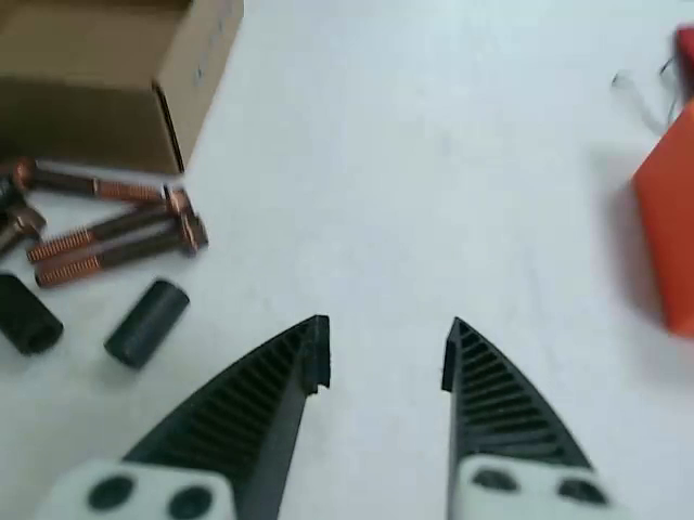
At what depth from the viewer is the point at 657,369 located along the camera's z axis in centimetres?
22.0

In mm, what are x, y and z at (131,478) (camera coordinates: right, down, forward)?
(-34, 33, 75)

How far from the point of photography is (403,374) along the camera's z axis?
21.0cm

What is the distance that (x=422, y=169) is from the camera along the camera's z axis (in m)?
0.28

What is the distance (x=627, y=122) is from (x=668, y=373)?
0.547 ft

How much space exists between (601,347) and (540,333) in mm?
28

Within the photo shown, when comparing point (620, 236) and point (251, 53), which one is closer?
point (620, 236)

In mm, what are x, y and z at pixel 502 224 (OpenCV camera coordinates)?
(77, -19, 258)

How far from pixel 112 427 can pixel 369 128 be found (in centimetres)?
20.2

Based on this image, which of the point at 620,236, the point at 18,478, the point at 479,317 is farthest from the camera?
the point at 620,236

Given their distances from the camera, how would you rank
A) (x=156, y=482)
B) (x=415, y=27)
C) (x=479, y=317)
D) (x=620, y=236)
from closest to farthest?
(x=156, y=482) → (x=479, y=317) → (x=620, y=236) → (x=415, y=27)

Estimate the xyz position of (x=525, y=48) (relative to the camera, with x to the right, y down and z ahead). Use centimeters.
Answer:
(11.8, -14.8, 34.3)

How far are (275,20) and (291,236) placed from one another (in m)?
0.18

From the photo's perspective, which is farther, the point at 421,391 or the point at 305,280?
the point at 305,280

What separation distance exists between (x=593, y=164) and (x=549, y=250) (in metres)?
0.07

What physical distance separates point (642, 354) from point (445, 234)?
106mm

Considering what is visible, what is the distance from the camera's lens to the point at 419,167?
27.6 cm

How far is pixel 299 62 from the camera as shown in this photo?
0.32 m

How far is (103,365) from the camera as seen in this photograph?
0.20 meters

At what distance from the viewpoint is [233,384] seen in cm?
10.5

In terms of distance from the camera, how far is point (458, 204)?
263 mm

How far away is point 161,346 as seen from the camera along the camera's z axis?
20.9cm

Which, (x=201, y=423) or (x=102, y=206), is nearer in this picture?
(x=201, y=423)
